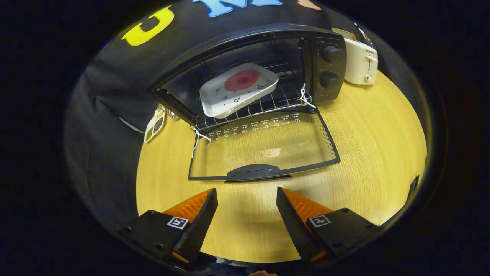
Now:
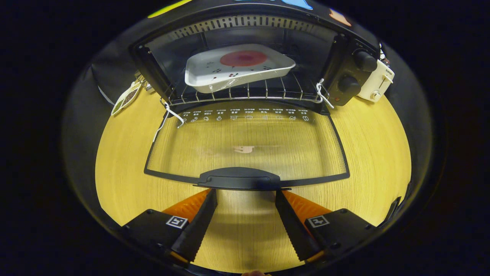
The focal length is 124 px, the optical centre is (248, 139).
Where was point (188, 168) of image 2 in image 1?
[220, 172]
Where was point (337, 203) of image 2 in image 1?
[343, 188]
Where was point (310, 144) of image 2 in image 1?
[308, 139]
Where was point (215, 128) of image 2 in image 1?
[235, 141]
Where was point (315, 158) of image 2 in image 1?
[314, 149]
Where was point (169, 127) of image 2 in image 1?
[200, 145]
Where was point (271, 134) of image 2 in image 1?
[277, 138]
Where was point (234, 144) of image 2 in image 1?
[250, 150]
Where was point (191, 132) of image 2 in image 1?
[218, 146]
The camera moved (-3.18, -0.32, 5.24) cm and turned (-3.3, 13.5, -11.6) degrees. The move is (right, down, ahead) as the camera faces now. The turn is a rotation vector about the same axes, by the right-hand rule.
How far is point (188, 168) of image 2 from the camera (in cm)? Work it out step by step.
Same point in image 1: (220, 172)
Lens distortion: too large to triangulate
Depth ~ 14.6 cm
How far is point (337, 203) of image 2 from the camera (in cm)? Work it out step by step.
Same point in image 1: (343, 188)
Lens distortion: too large to triangulate
Depth ~ 10.7 cm
